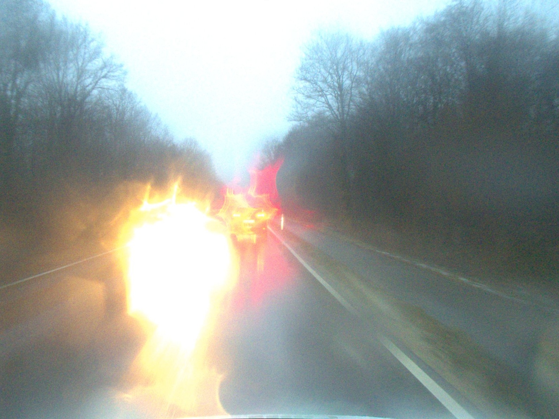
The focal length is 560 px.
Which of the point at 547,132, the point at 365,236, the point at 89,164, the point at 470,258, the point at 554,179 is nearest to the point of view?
the point at 554,179

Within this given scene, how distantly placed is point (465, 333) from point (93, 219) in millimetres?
35006

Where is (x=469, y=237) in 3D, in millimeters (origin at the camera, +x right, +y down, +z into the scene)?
(7318, 1049, 22022)

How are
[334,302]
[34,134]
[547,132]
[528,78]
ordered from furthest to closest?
1. [34,134]
2. [547,132]
3. [528,78]
4. [334,302]

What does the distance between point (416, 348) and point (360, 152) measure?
37.4m

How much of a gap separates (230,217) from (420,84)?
10.4 meters

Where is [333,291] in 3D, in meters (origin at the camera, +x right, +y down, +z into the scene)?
(1.02, 1.48, 10.73)

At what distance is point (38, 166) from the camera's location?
27.7 metres

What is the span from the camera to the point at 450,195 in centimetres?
2934

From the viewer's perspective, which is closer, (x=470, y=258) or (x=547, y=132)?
(x=547, y=132)

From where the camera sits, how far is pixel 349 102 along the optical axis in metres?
38.5

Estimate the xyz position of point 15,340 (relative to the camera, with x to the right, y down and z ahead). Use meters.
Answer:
(-3.09, 1.47, 6.53)

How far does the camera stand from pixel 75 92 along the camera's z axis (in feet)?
98.4

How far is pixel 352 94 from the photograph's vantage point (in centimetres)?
3910

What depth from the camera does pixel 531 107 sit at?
20.1 m

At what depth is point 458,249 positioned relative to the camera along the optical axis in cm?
2565

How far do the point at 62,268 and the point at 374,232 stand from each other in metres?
30.8

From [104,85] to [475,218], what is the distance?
104ft

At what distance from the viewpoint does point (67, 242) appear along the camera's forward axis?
30877mm

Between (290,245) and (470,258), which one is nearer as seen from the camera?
(290,245)

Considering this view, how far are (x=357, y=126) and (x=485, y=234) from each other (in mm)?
16284

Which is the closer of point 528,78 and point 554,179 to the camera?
point 554,179

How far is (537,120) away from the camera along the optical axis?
21.8m
